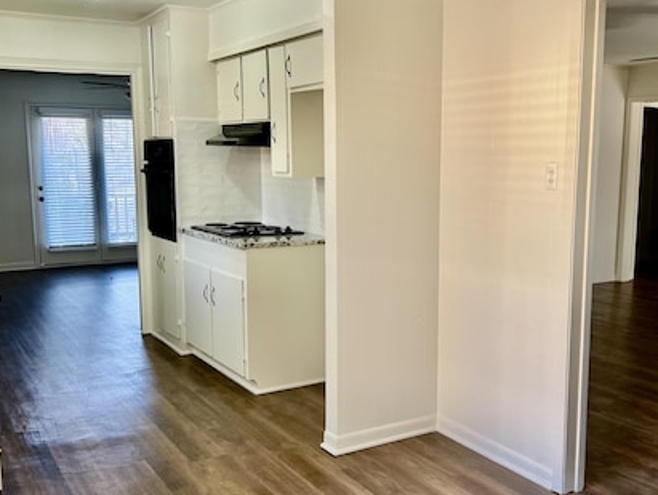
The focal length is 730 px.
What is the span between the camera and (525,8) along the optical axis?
300 centimetres

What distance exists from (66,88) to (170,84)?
4642 millimetres

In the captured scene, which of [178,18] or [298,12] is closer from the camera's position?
[298,12]

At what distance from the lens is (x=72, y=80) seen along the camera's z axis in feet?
30.2

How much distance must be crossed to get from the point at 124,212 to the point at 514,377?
24.7 ft

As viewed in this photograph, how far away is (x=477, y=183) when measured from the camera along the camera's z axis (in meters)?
3.33

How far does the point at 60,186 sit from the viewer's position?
30.7 ft

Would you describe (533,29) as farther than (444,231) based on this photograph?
No

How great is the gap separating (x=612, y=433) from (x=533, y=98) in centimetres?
180

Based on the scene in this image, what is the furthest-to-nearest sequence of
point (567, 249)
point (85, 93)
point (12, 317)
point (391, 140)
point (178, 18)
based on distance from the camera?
point (85, 93), point (12, 317), point (178, 18), point (391, 140), point (567, 249)

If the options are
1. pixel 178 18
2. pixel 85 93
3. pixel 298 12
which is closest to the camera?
pixel 298 12

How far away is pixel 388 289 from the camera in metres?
3.49

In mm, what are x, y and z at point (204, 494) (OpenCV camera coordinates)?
(-518, 1033, 3090)

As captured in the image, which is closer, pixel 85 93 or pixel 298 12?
pixel 298 12

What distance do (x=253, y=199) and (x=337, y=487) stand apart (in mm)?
2764

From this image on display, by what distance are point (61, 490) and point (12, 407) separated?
1.29 meters

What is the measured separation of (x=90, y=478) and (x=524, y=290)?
6.78ft

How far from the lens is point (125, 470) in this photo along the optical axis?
3.36 m

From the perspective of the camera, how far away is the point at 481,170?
3301mm

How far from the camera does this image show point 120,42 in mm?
5575

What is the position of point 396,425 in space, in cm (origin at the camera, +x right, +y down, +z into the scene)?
(34, 88, 359)

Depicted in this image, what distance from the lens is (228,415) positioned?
402 cm

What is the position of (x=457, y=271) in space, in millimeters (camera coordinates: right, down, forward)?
(626, 117, 3513)
